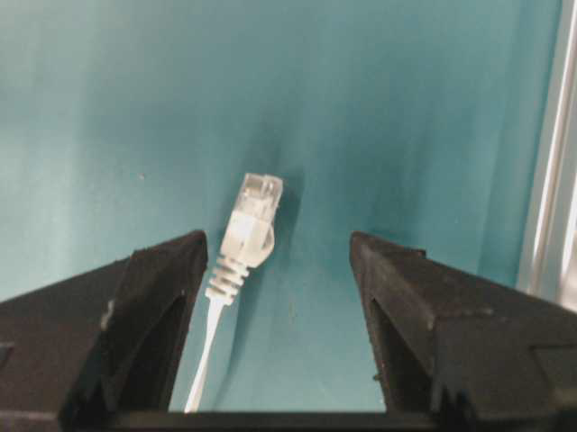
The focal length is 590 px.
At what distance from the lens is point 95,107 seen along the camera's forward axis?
7.02 inches

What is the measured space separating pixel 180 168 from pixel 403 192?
6.7 cm

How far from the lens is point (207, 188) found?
0.584 ft

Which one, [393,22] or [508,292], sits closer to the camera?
[508,292]

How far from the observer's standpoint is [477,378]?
2.91 inches

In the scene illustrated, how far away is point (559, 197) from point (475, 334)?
0.085 metres

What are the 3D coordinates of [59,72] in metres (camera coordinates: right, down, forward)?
(-0.069, -0.046, 0.178)

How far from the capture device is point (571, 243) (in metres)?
0.143

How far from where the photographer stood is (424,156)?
174 millimetres

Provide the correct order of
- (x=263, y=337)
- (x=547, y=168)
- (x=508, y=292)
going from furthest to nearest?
(x=263, y=337)
(x=547, y=168)
(x=508, y=292)

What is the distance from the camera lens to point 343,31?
173 mm

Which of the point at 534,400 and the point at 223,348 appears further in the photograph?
the point at 223,348

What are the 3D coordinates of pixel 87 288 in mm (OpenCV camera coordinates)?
(-32, 11, 96)

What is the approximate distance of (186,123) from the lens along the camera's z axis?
177mm

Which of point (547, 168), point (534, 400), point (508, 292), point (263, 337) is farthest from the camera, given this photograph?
point (263, 337)

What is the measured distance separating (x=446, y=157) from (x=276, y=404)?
0.091 meters

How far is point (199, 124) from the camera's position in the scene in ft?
0.581

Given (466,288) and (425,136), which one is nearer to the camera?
(466,288)

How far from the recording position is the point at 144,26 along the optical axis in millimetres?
176

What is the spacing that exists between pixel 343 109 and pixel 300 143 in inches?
0.64

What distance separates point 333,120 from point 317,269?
4.5 cm

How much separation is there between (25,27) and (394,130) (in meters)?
0.116

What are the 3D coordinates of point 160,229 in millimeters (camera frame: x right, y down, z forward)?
(-38, 2, 179)
